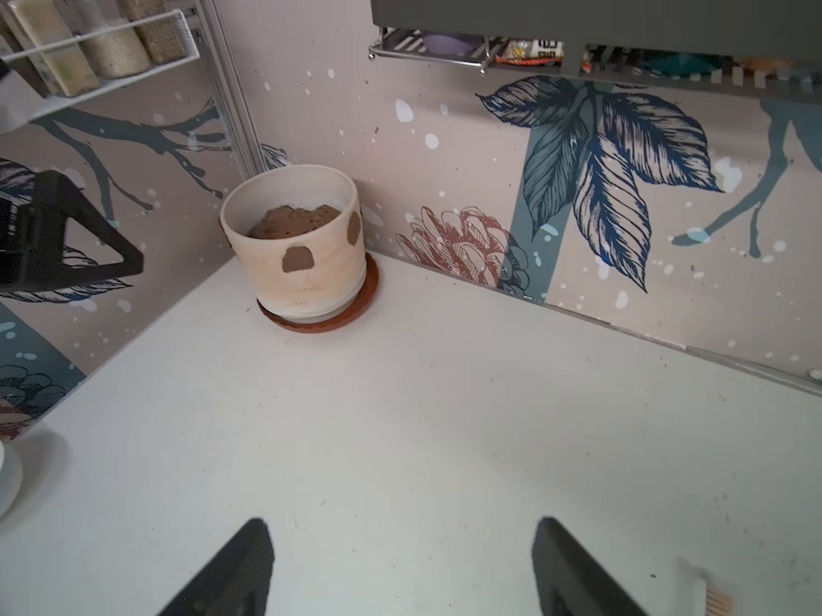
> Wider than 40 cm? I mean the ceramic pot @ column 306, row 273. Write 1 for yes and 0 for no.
0
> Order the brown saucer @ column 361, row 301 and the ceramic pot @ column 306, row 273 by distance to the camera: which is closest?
The ceramic pot, I think.
